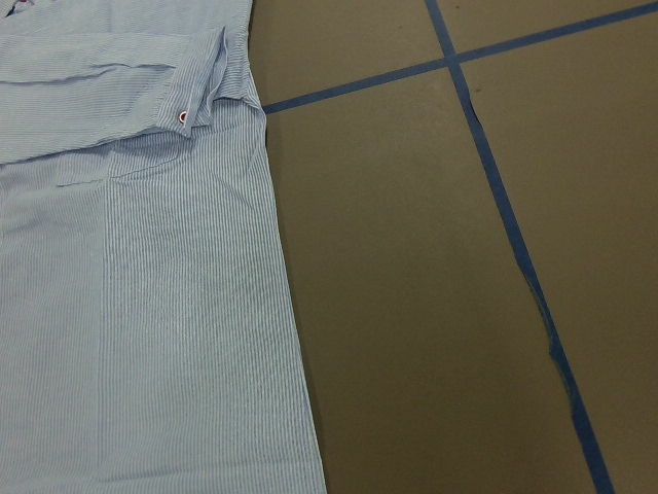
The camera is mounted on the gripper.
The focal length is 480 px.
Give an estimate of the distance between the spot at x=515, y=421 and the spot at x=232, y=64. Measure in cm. 37.4 cm.
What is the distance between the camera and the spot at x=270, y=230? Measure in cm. 38.0 cm.
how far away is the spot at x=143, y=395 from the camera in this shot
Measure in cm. 34.7 cm.
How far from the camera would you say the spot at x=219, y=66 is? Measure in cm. 44.0 cm.
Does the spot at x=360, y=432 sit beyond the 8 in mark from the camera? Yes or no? Yes.
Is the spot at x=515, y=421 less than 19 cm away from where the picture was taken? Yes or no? No.
